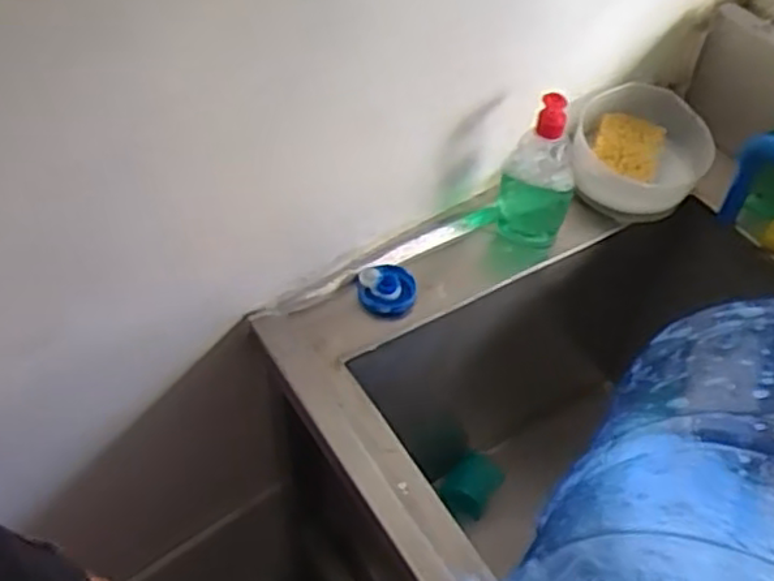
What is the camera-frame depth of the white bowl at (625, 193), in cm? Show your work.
Opposite edges: (570, 148), (715, 148)
True size parallel to the image plane ≈ 15.9 cm
Size in pixels = 715 - 570 = 145 px
Focal length ≈ 800 px
Depth = focal length × true size / size in pixels = 800 × 15.9 / 145 = 87.7 cm
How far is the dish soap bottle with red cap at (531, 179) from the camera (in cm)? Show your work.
Opposite edges: (552, 92), (526, 245)
True size parallel to the image plane ≈ 15.7 cm
Size in pixels = √((552 - 526)² + (245 - 92)²) = 155 px
Depth = focal length × true size / size in pixels = 800 × 15.7 / 155 = 81.0 cm
